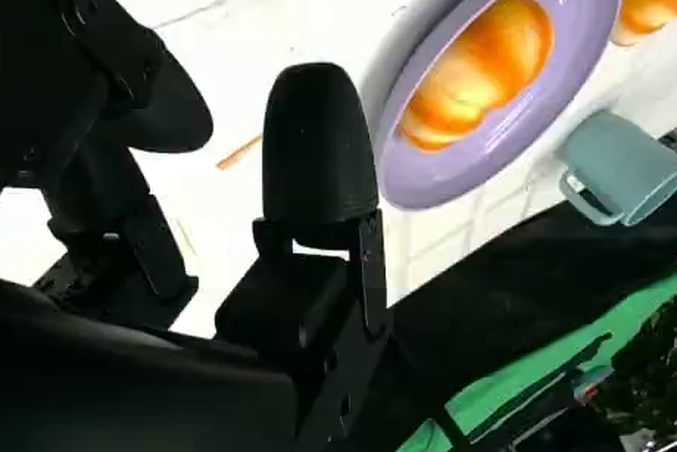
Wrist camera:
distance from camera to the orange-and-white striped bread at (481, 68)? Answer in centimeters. 31.2 centimetres
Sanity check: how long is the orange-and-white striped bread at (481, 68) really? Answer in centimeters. 10.3 centimetres
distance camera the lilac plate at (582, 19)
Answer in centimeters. 38.0 centimetres
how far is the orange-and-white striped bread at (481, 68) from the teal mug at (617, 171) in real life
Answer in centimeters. 28.3 centimetres
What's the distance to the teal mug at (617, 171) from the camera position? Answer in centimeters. 52.2 centimetres
